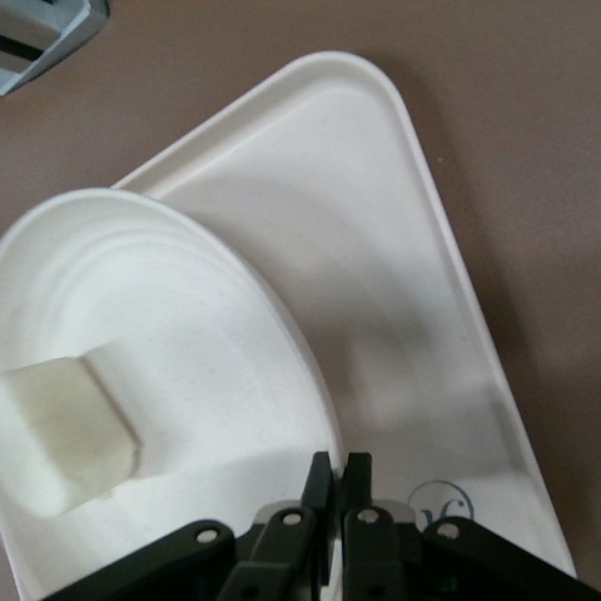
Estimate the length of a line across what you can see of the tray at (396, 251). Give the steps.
Actual size ≈ 17.4 cm
Edges: (229, 105), (542, 478)
Size in pixels = sqrt((542 - 229)^2 + (478 - 105)^2) = 487 px
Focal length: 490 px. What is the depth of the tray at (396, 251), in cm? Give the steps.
Depth = focal length * actual size / size in pixels = 490 * 17.4 / 487 = 17.5 cm
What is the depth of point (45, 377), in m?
0.205
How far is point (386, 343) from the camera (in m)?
0.175
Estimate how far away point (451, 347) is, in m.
0.164
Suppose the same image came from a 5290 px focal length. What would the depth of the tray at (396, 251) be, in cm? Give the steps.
Depth = focal length * actual size / size in pixels = 5290 * 17.4 / 487 = 189.0 cm
